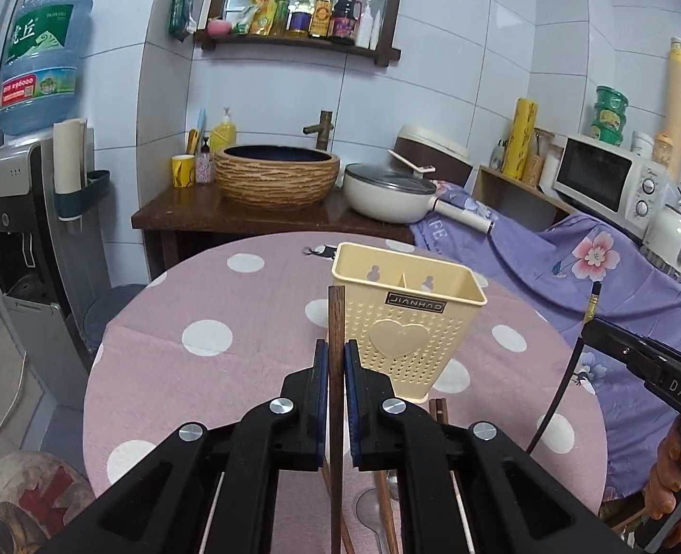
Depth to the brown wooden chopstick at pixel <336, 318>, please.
0.116 metres

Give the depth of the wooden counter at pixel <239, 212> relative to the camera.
0.750 metres

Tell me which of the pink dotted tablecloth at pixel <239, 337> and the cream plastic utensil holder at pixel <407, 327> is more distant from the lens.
The pink dotted tablecloth

